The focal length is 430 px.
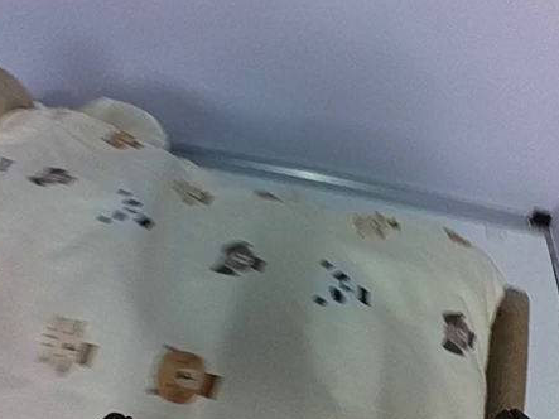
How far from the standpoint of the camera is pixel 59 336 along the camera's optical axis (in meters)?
0.215

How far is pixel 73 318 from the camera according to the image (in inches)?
8.82

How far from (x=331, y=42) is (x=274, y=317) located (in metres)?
0.350

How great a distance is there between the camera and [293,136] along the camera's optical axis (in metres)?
0.584

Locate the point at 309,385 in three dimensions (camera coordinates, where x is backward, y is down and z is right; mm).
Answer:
(-220, 95, 15)

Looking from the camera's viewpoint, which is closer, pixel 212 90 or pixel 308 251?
pixel 308 251

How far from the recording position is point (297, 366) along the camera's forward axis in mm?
227

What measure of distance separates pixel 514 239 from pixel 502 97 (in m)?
0.228

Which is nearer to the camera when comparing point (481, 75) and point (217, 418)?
point (217, 418)

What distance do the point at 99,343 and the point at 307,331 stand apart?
119mm

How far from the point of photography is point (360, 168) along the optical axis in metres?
0.595

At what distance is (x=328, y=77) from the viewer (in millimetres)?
510

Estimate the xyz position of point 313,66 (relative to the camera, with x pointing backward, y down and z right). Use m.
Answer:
(-0.504, -0.173, 0.039)

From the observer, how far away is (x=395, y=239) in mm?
308

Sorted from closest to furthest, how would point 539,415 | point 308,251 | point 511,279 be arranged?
point 308,251
point 539,415
point 511,279

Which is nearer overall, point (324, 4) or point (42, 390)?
point (42, 390)

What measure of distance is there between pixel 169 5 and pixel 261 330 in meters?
0.419

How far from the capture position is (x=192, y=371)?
0.215 metres

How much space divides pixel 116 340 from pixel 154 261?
0.188 feet

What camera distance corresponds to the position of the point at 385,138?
1.809ft

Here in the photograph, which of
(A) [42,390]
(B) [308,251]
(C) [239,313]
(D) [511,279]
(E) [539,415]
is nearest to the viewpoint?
(A) [42,390]

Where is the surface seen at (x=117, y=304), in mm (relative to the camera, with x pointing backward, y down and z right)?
(-234, 54, -94)

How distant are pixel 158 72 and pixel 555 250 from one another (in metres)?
0.644
